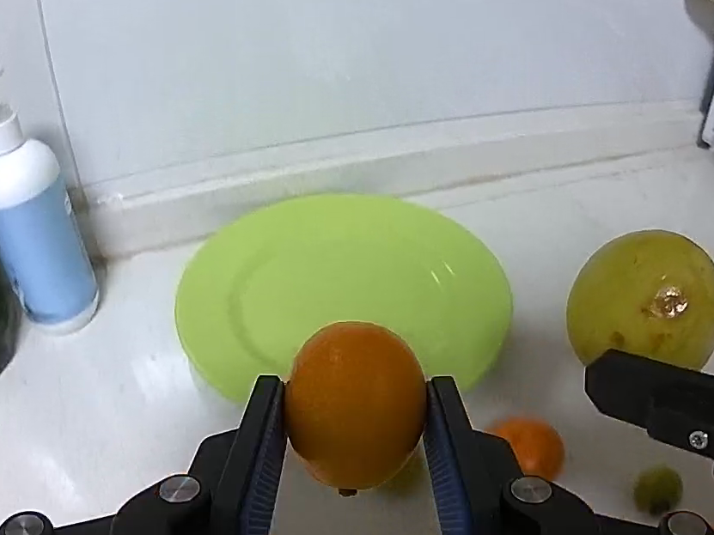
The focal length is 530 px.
In reality, the orange near 357,388 is 3.0cm wide.
The Euclidean distance from the green plate near 300,264 to the yellow-green fruit near 649,295 measures 28.8cm.
Between the dish soap bottle near 18,183 and the orange near 357,388, the greater distance from the camera belongs to the dish soap bottle.
